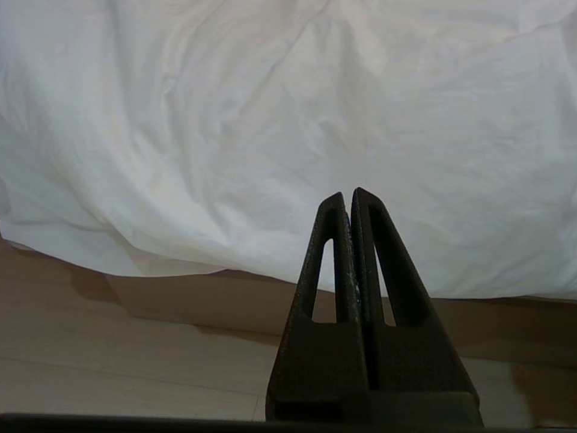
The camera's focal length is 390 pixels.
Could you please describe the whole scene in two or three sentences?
A black gripper with two slotted, tapering fingers reaches in from the bottom of the view, with its tips close together. Beyond it, a wrinkled white cloth or sheet fills most of the upper part of the photo. Below the edge of the cloth, there is a brownish side surface and a pale floor.

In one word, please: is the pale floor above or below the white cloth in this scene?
Below

How far off is the pale floor at (48, 361) from point (545, 263)?
The actual distance between point (545, 263) and the pale floor at (48, 361) is close to 92.7 cm.

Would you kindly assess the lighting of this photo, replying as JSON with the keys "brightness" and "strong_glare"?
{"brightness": "dim", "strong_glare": false}

I want to know how far point (396, 64) is from the camera.
The distance between the lens and point (396, 64) is 36.3 cm.

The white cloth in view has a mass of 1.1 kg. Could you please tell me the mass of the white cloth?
The white cloth has a mass of 1.1 kg.

